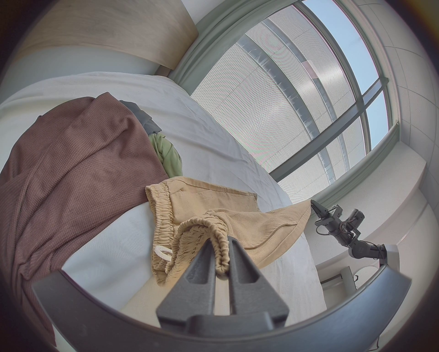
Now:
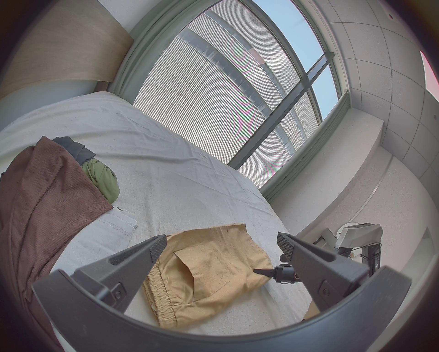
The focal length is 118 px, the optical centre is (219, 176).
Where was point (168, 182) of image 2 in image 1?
[222, 177]
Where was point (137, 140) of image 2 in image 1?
[196, 129]
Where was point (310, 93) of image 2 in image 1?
[363, 117]
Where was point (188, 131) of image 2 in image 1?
[237, 134]
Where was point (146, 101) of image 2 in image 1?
[202, 97]
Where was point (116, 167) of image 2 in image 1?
[178, 149]
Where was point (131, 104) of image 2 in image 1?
[189, 95]
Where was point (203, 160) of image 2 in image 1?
[249, 164]
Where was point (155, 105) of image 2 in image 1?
[211, 101]
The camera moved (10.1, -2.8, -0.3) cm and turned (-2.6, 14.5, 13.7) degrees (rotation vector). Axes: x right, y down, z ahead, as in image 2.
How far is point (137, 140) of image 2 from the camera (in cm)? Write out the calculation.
Same point in image 1: (196, 129)
Lens distortion: too large to triangulate
Estimated depth ≈ 48.3 cm
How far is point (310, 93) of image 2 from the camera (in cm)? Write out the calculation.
Same point in image 1: (363, 117)
Lens distortion: too large to triangulate
Estimated depth ≈ 127.1 cm
